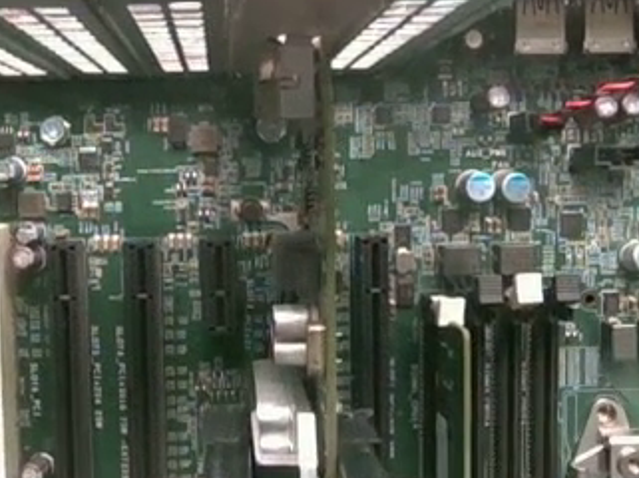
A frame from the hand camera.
Prompt: Who's farther from the camera here, the motherboard at x=148, y=168 or point x=239, y=36?
Response: The motherboard at x=148, y=168 is deeper.

Prompt: Please verify whether the lens is less than 10 cm from point x=128, y=387. Reply YES or NO.
Response: NO.

Prompt: how far between point x=128, y=387 and the motherboard at x=148, y=168
Response: ~6.0 cm

Prompt: Which one's nearer, point x=510, y=166 or point x=259, y=2?
Response: It's point x=259, y=2.

